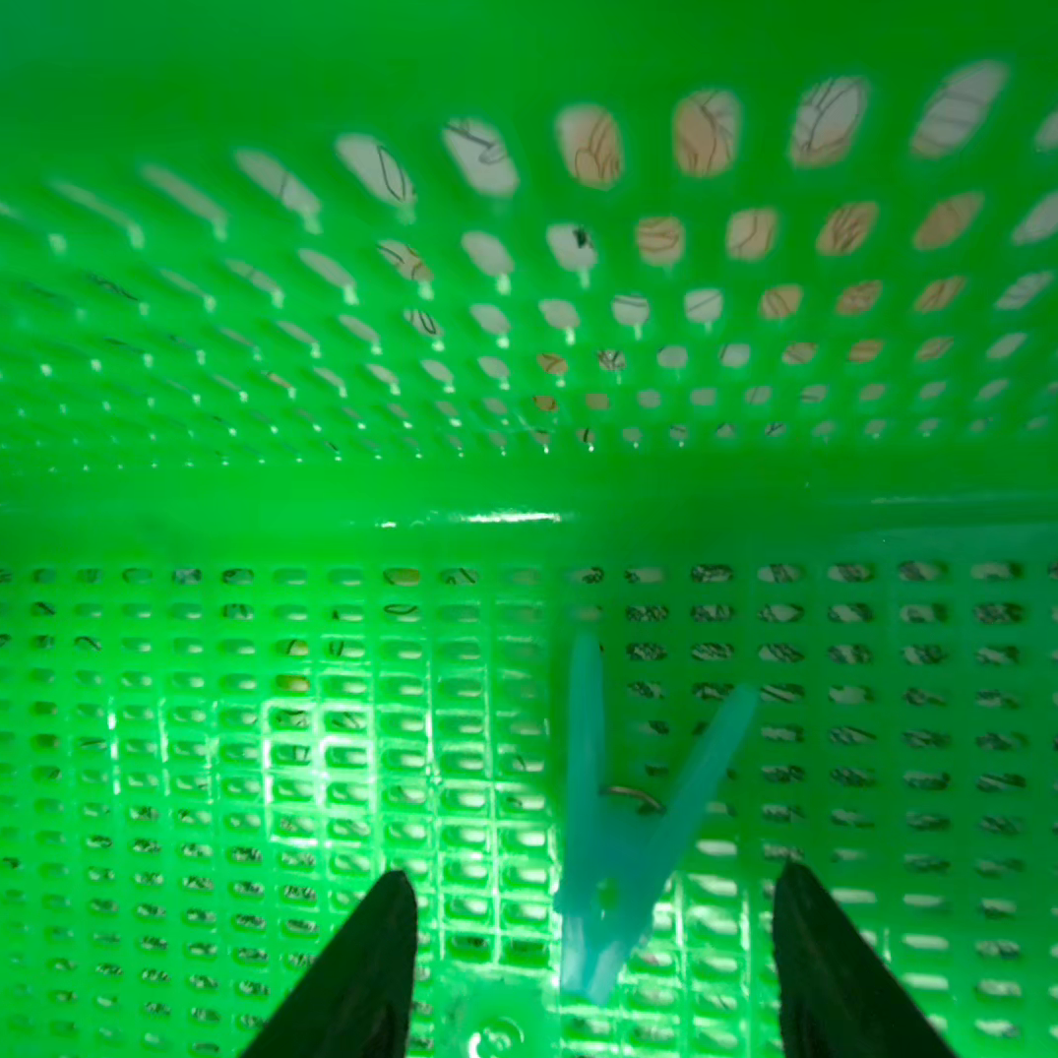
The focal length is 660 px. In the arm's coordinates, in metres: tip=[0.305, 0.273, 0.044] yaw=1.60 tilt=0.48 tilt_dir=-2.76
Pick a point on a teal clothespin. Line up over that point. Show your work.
Teal clothespin: at (624, 845)
Going straight down, the gripper lands at: (616, 811)
Error right in the image: about 0.001 m
Error up in the image: about -0.006 m
Image right, in the arm's axes = (cos(yaw), sin(yaw)) = (cos(1.60), sin(1.60)) = (-0.029, 1.000)
Image up, in the arm's axes = (-sin(yaw), cos(yaw)) = (-1.000, -0.029)
Move = error right * image right + error up * image up = 0.001 * (-0.029, 1.000) + (-0.006) * (-1.000, -0.029) = (0.006, 0.001) m
Goal = tip + move = (0.305, 0.273) + (0.006, 0.001) = (0.311, 0.274) m
Length of the move = sqrt(0.006^2 + 0.001^2) = 0.006 m
Already lined up (within 0.02 m)? 0.006 < 0.02, so yes
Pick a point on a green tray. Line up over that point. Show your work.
Green tray: at (965, 250)
Going straight down, the gripper lands at: (616, 811)
Error right in the image: about 0.041 m
Error up in the image: about 0.078 m
Image right, in the arm's axes = (cos(yaw), sin(yaw)) = (cos(1.60), sin(1.60)) = (-0.029, 1.000)
Image up, in the arm's axes = (-sin(yaw), cos(yaw)) = (-1.000, -0.029)
Move = error right * image right + error up * image up = 0.041 * (-0.029, 1.000) + 0.078 * (-1.000, -0.029) = (-0.079, 0.039) m
Goal = tip + move = (0.305, 0.273) + (-0.079, 0.039) = (0.226, 0.312) m
Length of the move = sqrt((-0.079)^2 + 0.039^2) = 0.088 m
Already lined up (within 0.02 m)? 0.088 >= 0.02, so no
